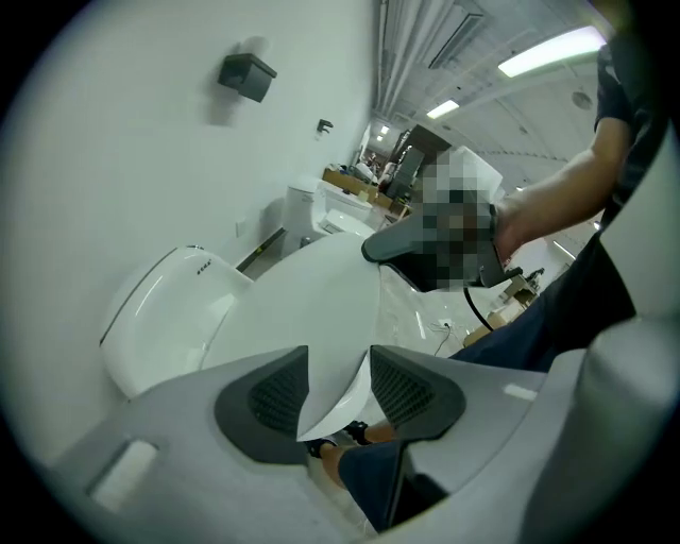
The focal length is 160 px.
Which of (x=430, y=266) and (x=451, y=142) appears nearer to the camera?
(x=430, y=266)

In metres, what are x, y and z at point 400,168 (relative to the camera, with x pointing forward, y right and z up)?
(4.188, 1.838, 3.041)

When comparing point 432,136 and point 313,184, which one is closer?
point 313,184

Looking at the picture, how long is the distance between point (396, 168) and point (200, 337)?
583.8cm

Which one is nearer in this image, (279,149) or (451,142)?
(279,149)

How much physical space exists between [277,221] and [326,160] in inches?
50.72

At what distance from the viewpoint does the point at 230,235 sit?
2.496 ft

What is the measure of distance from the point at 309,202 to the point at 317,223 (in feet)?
0.569

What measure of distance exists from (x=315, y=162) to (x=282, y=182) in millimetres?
717

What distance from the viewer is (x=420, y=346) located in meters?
1.102

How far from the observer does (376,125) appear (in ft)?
14.174

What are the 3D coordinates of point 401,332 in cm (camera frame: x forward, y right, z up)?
(115.6, 48.4, -48.9)

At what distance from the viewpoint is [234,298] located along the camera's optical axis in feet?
1.381

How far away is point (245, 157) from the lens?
0.605 m

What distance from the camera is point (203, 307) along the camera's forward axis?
12.72 inches

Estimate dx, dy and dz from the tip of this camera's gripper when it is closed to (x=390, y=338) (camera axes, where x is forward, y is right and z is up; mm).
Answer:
(963, 363, -445)

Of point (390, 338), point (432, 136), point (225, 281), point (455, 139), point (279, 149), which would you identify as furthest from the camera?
point (432, 136)

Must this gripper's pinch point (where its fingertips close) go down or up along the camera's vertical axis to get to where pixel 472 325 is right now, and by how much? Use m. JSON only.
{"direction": "down", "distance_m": 0.651}

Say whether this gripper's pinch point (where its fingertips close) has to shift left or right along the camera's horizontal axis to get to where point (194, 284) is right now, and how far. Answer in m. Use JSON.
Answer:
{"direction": "left", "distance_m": 0.336}

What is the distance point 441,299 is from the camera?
1789mm

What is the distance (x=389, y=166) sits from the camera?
487.3 centimetres

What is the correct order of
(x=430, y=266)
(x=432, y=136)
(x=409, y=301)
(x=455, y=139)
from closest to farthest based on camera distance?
1. (x=430, y=266)
2. (x=409, y=301)
3. (x=455, y=139)
4. (x=432, y=136)

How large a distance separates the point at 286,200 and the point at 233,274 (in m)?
0.691

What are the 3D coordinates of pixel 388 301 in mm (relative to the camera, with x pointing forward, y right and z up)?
(1387, 443, -286)

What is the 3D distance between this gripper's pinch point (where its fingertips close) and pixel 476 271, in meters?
0.147

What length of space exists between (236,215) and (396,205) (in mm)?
4656

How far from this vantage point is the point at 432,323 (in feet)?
4.504
